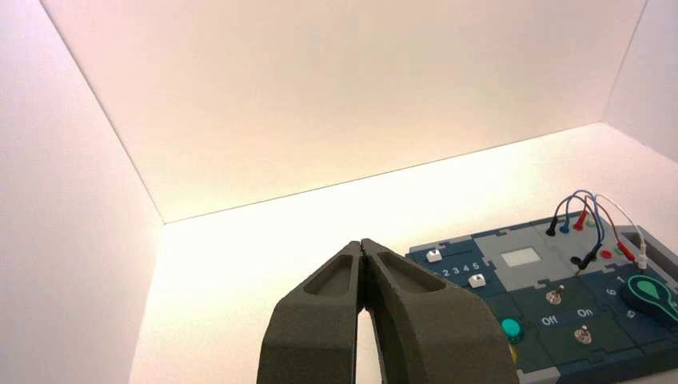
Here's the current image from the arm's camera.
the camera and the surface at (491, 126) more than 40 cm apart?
Yes.
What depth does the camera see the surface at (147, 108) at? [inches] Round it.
25
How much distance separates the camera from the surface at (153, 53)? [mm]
583
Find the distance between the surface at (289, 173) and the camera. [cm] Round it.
78
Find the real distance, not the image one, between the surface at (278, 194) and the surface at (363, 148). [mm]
223
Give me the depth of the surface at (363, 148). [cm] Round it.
79
